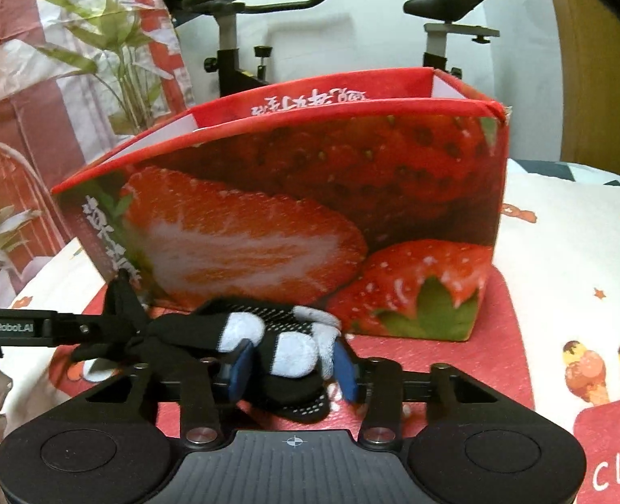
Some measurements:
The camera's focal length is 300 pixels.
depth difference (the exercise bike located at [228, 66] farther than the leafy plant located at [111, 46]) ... 0.307 m
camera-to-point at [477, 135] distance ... 0.087 m
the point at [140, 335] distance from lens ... 0.171 m
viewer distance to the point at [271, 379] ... 0.131 m
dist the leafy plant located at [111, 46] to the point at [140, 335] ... 0.671 m
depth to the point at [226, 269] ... 0.169 m
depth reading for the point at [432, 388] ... 0.078 m
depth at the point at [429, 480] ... 0.040 m
